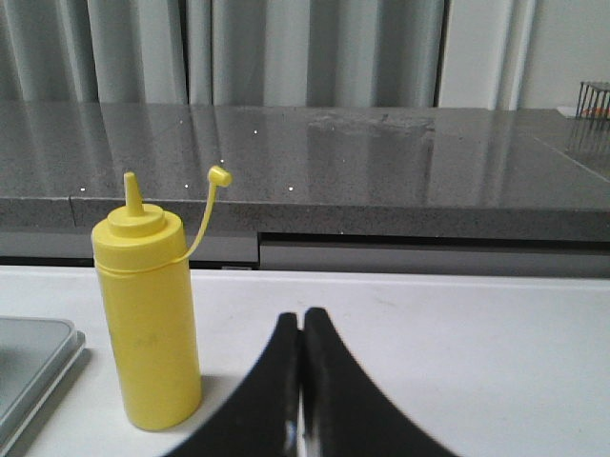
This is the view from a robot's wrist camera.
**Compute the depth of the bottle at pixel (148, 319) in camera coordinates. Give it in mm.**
333 mm

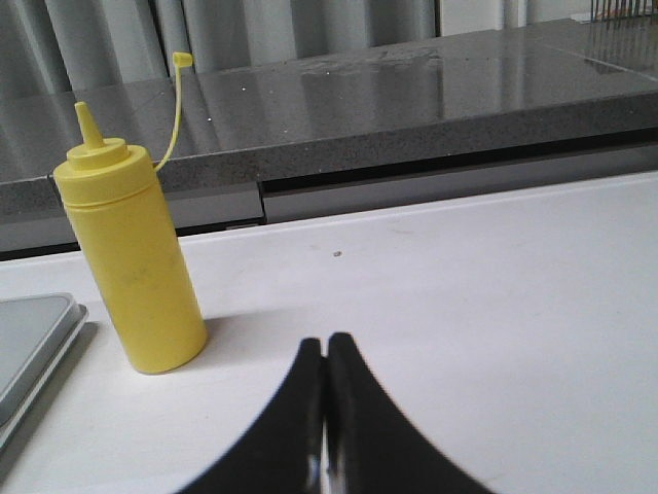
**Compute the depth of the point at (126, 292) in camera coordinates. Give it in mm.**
346 mm

